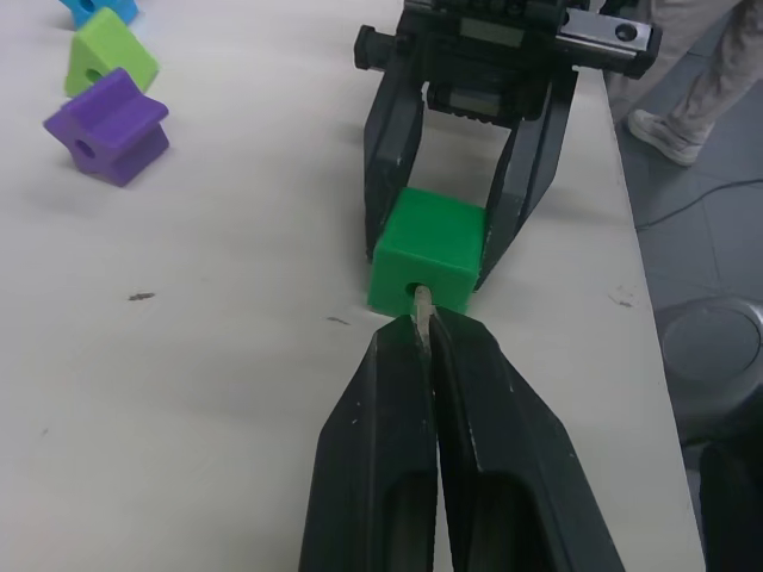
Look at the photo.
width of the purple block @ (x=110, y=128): 1.4 in.
